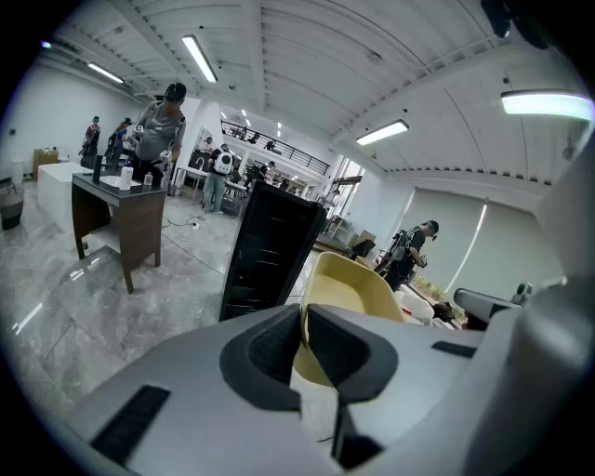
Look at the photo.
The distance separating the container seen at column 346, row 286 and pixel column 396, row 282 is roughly 2150 mm.
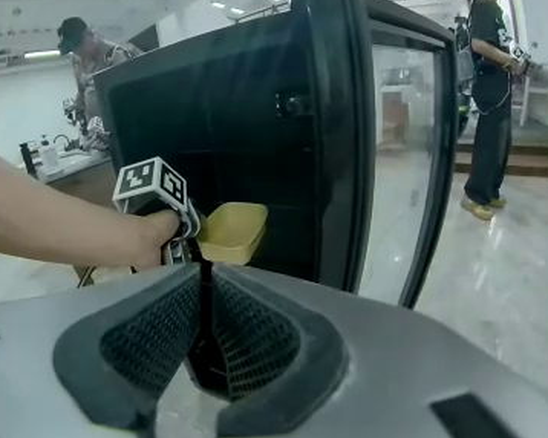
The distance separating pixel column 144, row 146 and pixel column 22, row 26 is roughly 4678 mm.
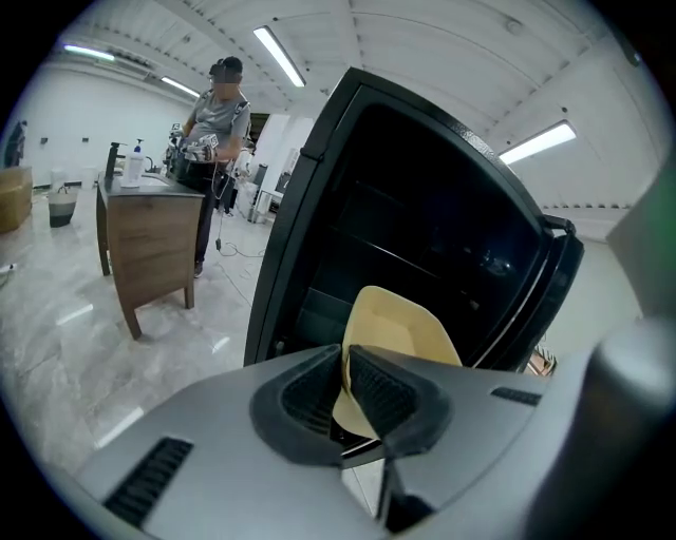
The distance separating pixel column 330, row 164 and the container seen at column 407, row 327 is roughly 206 mm.
